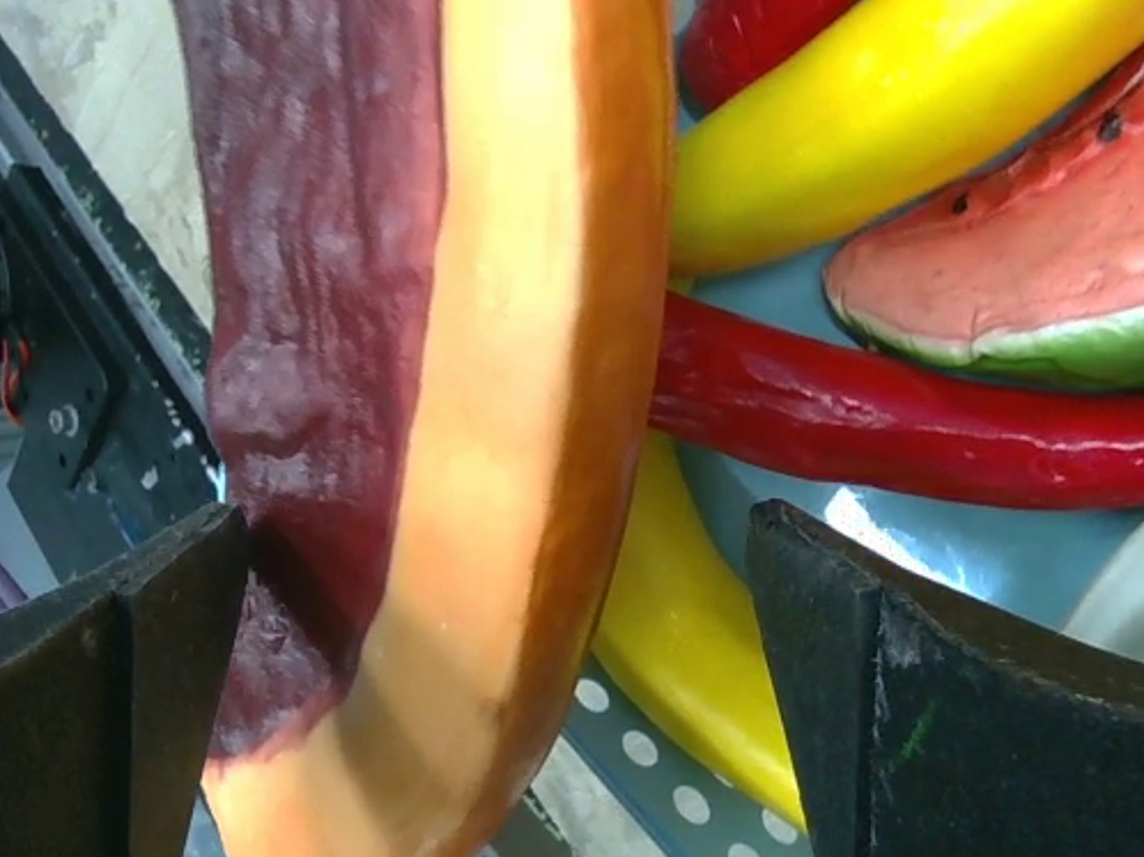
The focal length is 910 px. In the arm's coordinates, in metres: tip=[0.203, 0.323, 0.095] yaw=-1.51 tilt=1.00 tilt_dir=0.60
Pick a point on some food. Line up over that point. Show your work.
Food: at (433, 109)
Where the gripper would land: (495, 516)
Gap right in the picture ≈ 0.013 m, ignoring height (the point only appears left of the landing spot because of the viewpoint)
Gap up in the picture ≈ 0.058 m
Picture right, in the arm's axes = (cos(yaw), sin(yaw)) = (cos(-1.51), sin(-1.51)) = (0.061, -0.998)
Picture up, in the arm's axes = (-sin(yaw), cos(yaw)) = (0.998, 0.061)
Move = gap right * picture right + gap up * picture up = 0.013 * (0.061, -0.998) + 0.058 * (0.998, 0.061) = (0.059, -0.009) m
New position = tip + move = (0.203, 0.323) + (0.059, -0.009) = (0.262, 0.314) m
Distance to move = sqrt(0.059^2 + (-0.009)^2) = 0.060 m
Lined up before the move (within 0.02 m)? 0.060 >= 0.02, so no
